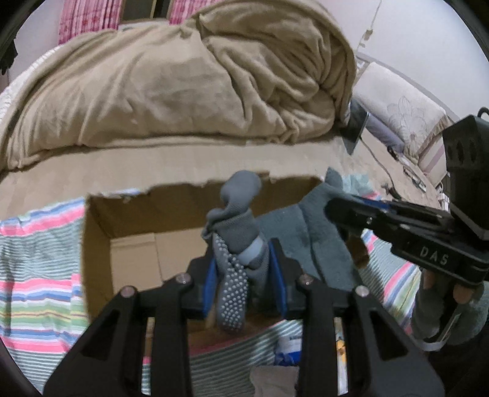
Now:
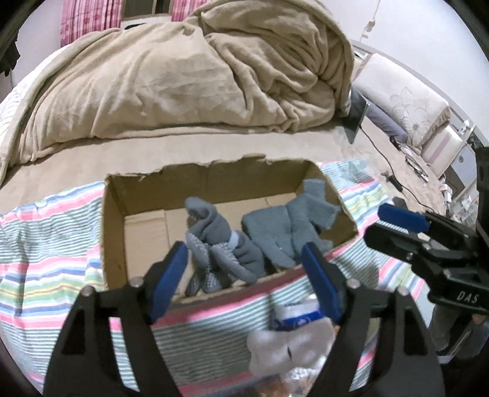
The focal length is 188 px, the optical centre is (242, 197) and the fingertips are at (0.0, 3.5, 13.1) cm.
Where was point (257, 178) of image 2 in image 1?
[260, 197]
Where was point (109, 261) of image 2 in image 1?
[92, 290]
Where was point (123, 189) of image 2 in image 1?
[106, 211]
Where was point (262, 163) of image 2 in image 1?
[265, 181]
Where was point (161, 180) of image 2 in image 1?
[149, 202]
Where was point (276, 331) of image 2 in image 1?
[280, 366]
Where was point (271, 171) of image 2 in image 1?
[275, 190]
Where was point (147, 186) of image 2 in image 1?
[133, 208]
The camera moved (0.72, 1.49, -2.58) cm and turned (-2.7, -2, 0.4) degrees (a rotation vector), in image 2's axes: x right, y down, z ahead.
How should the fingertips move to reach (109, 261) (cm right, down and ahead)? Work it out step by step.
In image 1: (92, 290)
Lens distortion: too large to triangulate
Estimated depth ≈ 12.0 cm
Right of the camera ≈ -11.1 cm
Down from the camera ≈ 5.3 cm
From the fingertips = (right, down, depth) - fingertips = (-11.1, 5.3, 12.0) - (0.0, 3.5, 13.1) = (-11.1, 1.8, -1.1) cm
Is that point where the fingertips would close? no
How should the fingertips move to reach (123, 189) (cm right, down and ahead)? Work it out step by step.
In image 1: (106, 211)
Lens distortion: too large to triangulate
Estimated depth ≈ 16.7 cm
Right of the camera ≈ -12.5 cm
Down from the camera ≈ -0.8 cm
From the fingertips = (right, down, depth) - fingertips = (-12.5, -0.8, 16.7) - (0.0, 3.5, 13.1) = (-12.5, -4.3, 3.6) cm
Is that point where the fingertips would close? no
